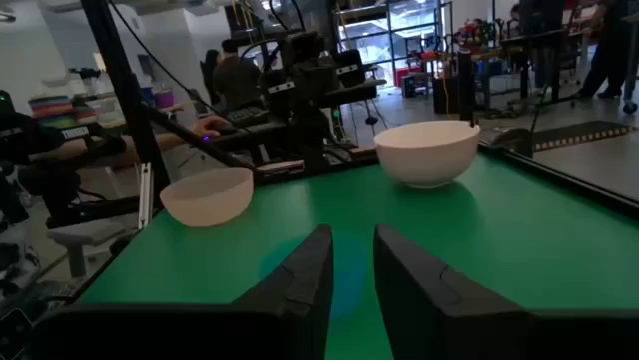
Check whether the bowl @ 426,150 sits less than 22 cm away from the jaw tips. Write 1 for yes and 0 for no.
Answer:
0
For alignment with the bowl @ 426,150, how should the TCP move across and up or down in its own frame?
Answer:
right: 15.4 cm, down: 7.6 cm
